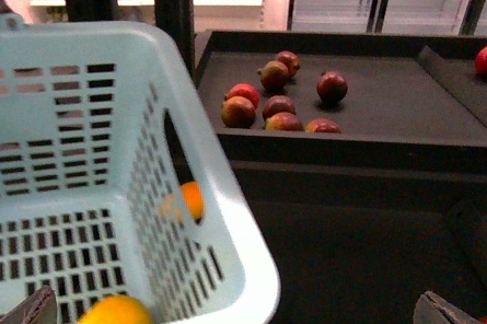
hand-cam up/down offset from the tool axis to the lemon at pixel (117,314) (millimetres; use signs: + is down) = +188
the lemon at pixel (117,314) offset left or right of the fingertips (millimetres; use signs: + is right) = -76
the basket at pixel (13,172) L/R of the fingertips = left
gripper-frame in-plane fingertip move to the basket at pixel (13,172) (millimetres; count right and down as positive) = -193, +115
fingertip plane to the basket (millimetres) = 313
